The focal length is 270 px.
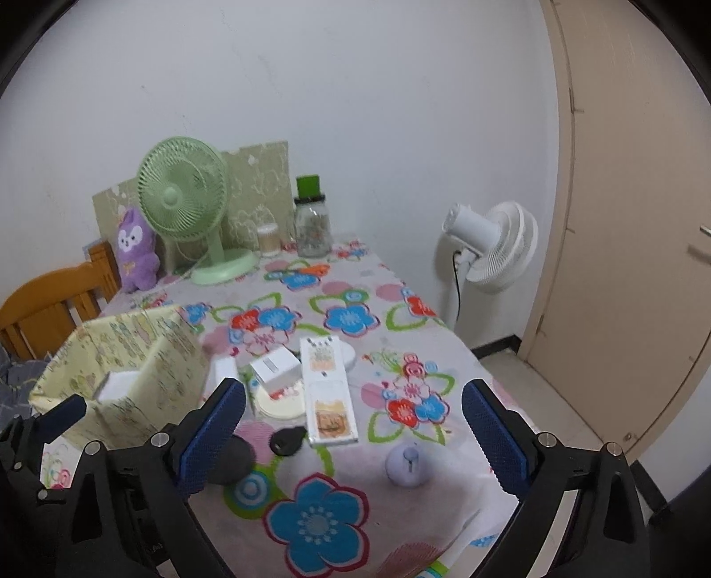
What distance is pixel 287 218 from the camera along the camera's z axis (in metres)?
0.70

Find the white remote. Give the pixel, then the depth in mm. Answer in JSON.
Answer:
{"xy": [328, 391], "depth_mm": 251}

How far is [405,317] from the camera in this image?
0.40 m

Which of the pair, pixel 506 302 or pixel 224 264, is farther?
pixel 506 302

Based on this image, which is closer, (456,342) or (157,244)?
(456,342)

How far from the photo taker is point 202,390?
0.29 metres

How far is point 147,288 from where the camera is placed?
1.798ft

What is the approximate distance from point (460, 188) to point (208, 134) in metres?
0.76

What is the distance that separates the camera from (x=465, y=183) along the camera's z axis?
77.9 centimetres

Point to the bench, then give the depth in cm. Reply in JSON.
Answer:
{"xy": [382, 511], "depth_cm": 17.0}

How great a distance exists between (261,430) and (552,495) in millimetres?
258

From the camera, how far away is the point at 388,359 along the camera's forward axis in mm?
327

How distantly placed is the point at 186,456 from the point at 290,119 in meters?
0.72

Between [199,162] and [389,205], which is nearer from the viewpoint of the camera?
[199,162]

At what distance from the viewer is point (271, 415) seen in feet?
0.83

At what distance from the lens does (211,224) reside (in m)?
0.47

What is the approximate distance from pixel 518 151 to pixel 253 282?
3.249ft

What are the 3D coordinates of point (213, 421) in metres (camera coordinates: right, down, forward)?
(-0.050, 0.042, 0.083)

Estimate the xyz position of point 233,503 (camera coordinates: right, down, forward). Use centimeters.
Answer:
(-10.2, 17.0, 17.2)
